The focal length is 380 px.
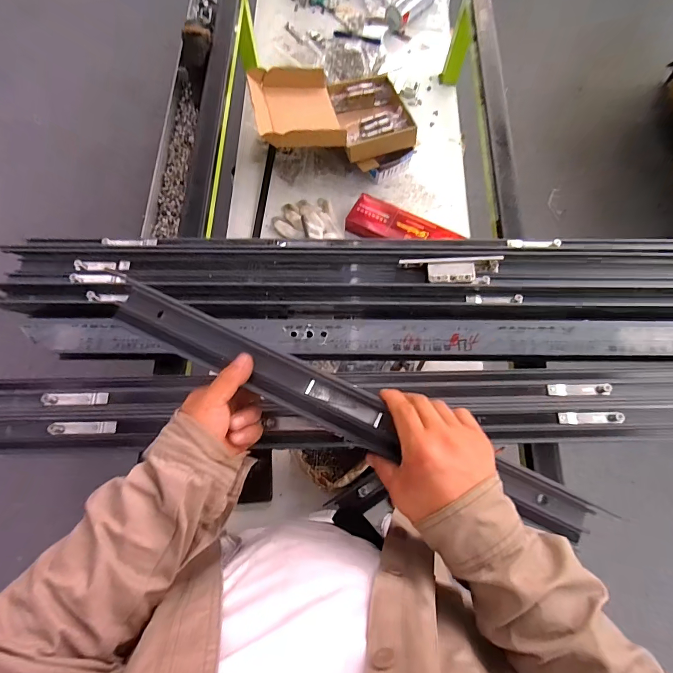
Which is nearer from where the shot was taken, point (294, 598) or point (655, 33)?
point (294, 598)

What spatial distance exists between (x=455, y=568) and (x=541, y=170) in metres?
1.77

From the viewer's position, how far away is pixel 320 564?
33.4 cm

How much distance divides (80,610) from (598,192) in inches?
78.22

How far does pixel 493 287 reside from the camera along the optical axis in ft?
1.90

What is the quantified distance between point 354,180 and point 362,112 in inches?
6.77

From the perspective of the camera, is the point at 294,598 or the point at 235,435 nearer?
the point at 294,598

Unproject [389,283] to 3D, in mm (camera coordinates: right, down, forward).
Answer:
(82, -82, 583)

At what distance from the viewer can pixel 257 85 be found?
869mm

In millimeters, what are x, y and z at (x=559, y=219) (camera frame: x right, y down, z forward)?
(960, -502, 1629)

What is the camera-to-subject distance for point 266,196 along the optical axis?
3.115 ft

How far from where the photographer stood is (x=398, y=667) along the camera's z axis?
0.23 metres

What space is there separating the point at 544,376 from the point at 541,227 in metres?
1.40

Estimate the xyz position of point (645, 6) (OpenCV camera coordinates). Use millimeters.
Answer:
(1272, -1360, 1556)

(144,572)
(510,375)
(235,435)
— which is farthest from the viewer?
(510,375)

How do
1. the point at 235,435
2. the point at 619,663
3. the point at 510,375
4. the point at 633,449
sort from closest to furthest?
1. the point at 619,663
2. the point at 235,435
3. the point at 510,375
4. the point at 633,449

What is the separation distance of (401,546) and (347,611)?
130 mm

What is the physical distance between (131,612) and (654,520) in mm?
1919

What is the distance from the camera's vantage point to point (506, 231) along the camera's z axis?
0.66 m

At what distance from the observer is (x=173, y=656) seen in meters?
0.24

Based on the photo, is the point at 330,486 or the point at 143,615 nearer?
the point at 143,615

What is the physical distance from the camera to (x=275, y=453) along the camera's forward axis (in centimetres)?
78.1

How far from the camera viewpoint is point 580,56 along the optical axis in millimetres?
1740
